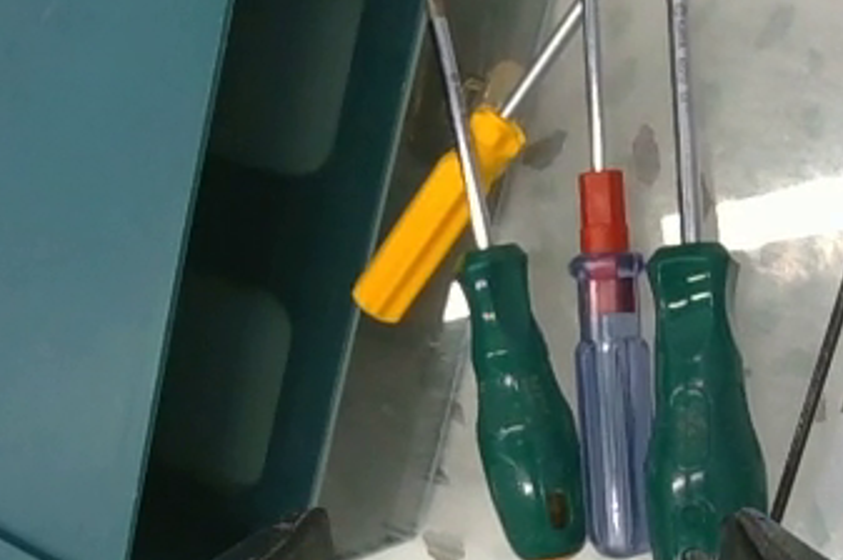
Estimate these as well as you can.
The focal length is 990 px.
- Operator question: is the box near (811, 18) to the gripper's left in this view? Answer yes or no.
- No
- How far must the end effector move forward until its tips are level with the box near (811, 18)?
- 227 mm
